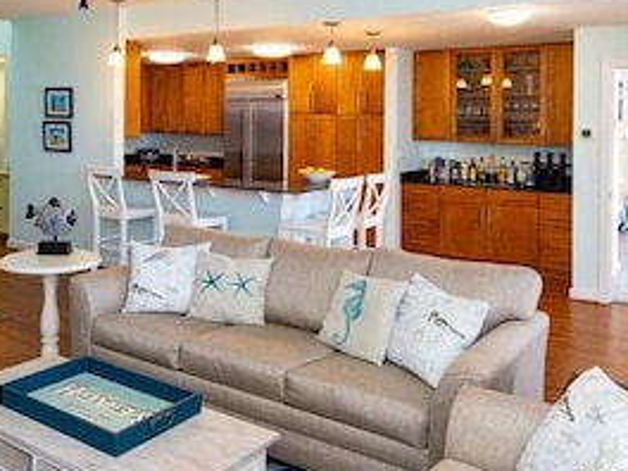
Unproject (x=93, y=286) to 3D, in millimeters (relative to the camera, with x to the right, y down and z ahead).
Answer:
(-1132, 261, 4062)

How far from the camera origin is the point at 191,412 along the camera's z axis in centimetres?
267

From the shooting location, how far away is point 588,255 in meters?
7.28

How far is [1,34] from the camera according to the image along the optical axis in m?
10.5

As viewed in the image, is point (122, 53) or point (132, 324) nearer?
point (132, 324)

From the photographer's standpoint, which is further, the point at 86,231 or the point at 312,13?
the point at 86,231

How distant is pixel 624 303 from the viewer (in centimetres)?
724

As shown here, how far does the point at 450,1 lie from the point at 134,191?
3164mm

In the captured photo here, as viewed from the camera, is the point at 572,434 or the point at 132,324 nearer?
the point at 572,434

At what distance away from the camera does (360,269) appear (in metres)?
3.85

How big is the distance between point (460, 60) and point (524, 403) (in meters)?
6.81

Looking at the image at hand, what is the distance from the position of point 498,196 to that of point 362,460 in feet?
19.0

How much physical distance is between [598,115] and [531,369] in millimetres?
4172

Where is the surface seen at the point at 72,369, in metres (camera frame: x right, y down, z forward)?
(-0.92, 0.51, 2.98)

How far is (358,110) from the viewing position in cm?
919

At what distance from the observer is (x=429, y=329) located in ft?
10.7

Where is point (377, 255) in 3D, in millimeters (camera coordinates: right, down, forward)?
(281, 104, 3851)

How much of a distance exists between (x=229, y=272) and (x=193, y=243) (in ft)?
1.40

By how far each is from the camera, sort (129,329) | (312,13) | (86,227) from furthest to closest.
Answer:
(86,227) > (312,13) > (129,329)

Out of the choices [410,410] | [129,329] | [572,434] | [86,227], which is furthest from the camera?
[86,227]

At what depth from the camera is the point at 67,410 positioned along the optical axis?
8.51 feet

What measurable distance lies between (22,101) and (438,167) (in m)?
4.52

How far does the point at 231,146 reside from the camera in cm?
1018
